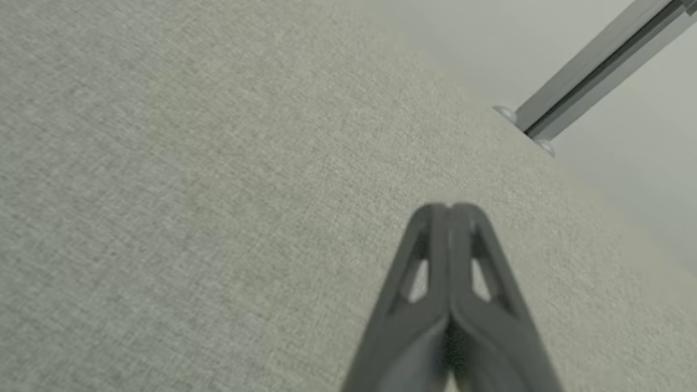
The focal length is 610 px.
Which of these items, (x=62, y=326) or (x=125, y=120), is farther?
(x=125, y=120)

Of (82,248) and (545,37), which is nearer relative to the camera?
(82,248)

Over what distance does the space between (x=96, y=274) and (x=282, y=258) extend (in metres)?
0.063

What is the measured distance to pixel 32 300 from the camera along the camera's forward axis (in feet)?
0.603

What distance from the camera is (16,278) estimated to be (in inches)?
7.31

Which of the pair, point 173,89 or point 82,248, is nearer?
point 82,248

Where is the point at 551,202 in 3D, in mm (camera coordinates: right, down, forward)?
(136, 5, 393)

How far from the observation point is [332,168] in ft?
0.931

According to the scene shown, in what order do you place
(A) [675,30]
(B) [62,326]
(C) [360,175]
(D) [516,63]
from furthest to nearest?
(D) [516,63], (A) [675,30], (C) [360,175], (B) [62,326]

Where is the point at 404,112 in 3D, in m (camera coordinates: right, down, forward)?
(0.034, -0.050, 0.358)

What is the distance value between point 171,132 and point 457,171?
0.534 ft

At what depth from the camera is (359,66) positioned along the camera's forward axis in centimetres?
36.3

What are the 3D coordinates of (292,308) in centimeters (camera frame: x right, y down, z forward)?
(-1.9, 4.0, 22.5)

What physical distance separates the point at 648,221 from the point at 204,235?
0.741 m

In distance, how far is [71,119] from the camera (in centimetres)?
22.5

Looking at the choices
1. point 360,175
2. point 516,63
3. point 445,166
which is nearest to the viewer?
point 360,175

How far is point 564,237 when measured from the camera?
1.220 ft

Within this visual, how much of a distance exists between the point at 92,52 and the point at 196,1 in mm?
74

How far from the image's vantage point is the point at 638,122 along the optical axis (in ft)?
2.382

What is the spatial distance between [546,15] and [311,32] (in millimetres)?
437

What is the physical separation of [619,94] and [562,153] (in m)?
0.113

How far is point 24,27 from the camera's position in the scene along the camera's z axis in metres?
0.241

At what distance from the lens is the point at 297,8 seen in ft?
1.207
